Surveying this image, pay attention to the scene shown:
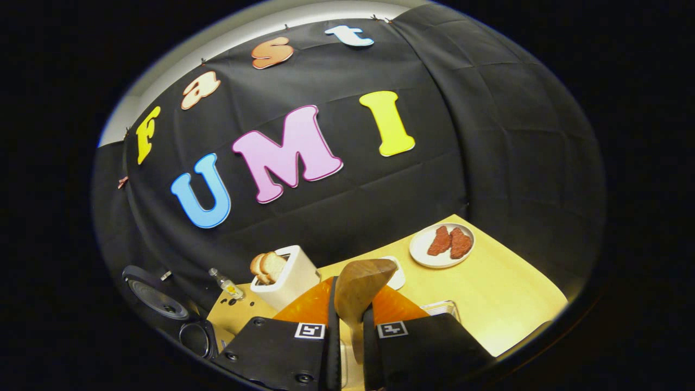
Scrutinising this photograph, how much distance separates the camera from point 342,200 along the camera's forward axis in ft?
2.20

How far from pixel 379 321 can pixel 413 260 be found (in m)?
0.47

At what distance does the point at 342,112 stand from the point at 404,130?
275 millimetres

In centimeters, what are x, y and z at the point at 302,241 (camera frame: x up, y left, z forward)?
(-19.2, 18.7, 67.5)

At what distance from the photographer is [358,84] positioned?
573 millimetres

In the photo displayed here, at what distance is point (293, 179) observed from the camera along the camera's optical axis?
61.2 centimetres

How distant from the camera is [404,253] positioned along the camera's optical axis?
20.82 inches

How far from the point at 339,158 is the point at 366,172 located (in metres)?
0.12

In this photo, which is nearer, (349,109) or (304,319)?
(304,319)

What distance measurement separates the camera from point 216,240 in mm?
593

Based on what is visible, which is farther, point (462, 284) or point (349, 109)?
point (349, 109)

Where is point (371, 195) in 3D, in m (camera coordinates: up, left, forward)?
(0.018, -0.092, 0.693)

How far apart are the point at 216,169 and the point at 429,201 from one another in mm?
939

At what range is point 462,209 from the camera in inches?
32.71

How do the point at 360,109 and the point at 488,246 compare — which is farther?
the point at 360,109

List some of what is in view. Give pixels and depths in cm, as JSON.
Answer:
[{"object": "small bottle", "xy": [227, 284], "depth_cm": 48.1}, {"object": "wooden spoon", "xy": [358, 287], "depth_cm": 7.7}]

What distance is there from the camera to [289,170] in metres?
0.60

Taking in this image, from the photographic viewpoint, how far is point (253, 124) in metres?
0.52
